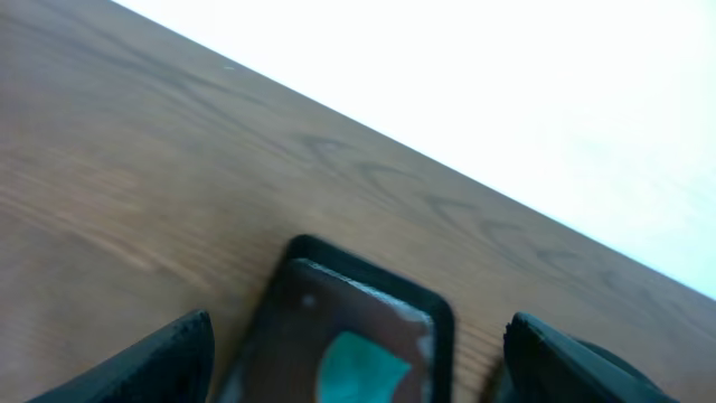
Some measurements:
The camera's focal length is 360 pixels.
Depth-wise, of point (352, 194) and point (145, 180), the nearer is point (145, 180).
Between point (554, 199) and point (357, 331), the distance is 45.2 centimeters.
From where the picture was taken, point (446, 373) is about 34.5 centimeters away.
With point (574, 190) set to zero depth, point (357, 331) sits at -25.1 centimeters.
